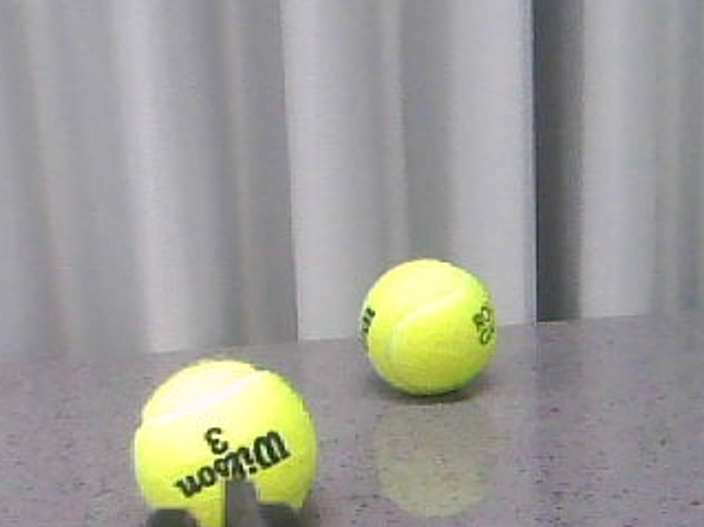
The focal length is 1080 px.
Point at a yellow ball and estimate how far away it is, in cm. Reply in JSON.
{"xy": [427, 314], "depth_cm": 51.5}
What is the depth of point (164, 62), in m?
0.627
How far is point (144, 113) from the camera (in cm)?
63.5
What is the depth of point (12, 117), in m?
0.659
